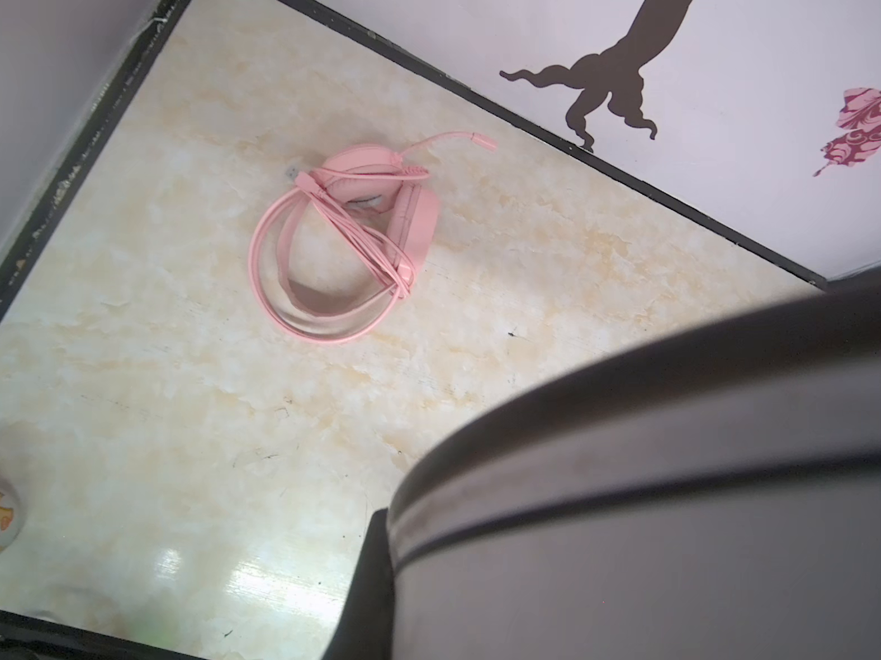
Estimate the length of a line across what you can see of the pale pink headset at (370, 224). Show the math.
Real size ≈ 15.7 cm
Endpoints: (294, 179), (425, 257)
Size in pixels = √((425 − 294)² + (257 − 179)²) = 152 px
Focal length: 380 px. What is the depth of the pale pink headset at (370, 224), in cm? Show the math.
Distance from the camera = focal length × real size ÷ size in pixels = 380 × 15.7 ÷ 152 = 39.2 cm
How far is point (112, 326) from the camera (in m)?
0.397
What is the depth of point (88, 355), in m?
0.387
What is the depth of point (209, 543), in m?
0.385
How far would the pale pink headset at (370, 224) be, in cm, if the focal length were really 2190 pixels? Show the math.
Distance from the camera = focal length × real size ÷ size in pixels = 2190 × 15.7 ÷ 152 = 226.2 cm
